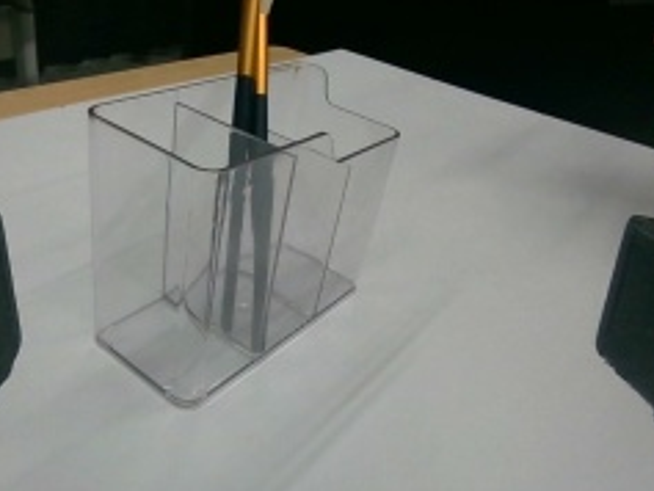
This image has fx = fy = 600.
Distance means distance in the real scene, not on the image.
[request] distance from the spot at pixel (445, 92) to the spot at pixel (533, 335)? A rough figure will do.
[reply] ~16 in
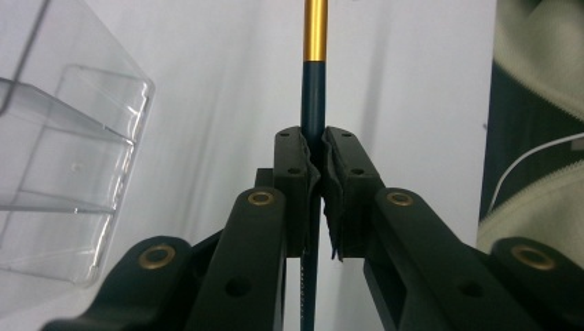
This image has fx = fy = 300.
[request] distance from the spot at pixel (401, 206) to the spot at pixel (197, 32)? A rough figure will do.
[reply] ~7 in
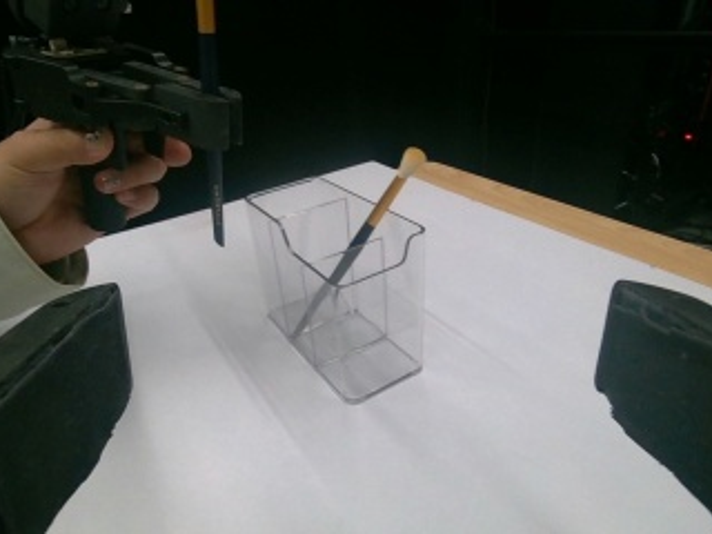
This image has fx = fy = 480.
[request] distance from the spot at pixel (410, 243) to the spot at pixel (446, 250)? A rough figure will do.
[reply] ~8 in
